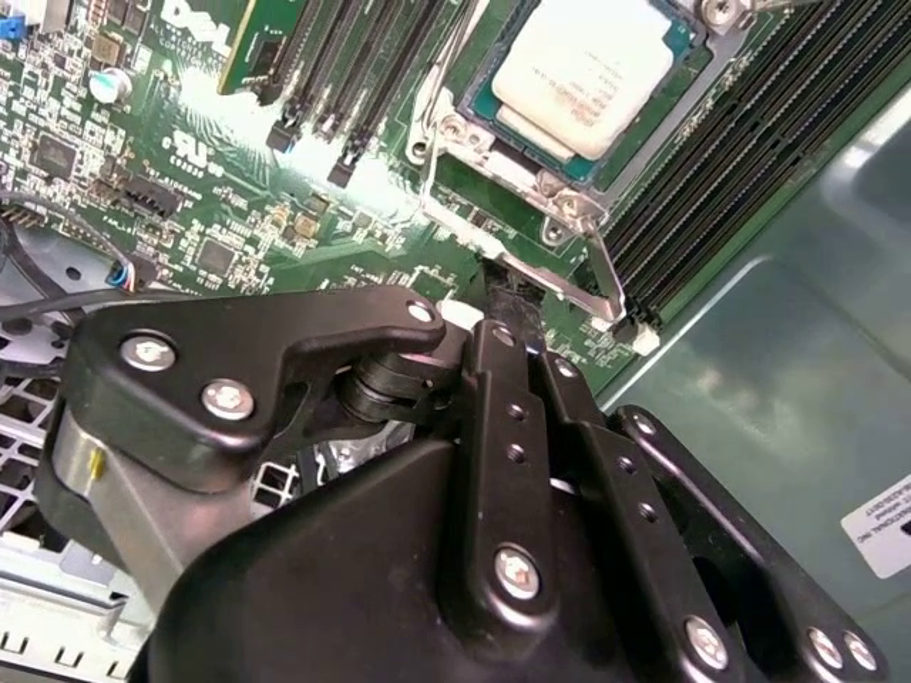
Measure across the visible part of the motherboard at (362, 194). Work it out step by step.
Actual size ≈ 26.6 cm
Opposite edges: (27, 194), (793, 194)
Apparent size = 793 − 27 = 766 px
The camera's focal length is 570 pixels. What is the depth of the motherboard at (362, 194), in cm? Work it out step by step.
Distance = focal length × actual size ÷ apparent size = 570 × 26.6 ÷ 766 = 19.8 cm
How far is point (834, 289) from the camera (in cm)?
16.8
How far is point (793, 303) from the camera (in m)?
0.180
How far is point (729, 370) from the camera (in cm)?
19.1
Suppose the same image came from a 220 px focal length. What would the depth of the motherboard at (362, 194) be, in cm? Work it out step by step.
Distance = focal length × actual size ÷ apparent size = 220 × 26.6 ÷ 766 = 7.6 cm
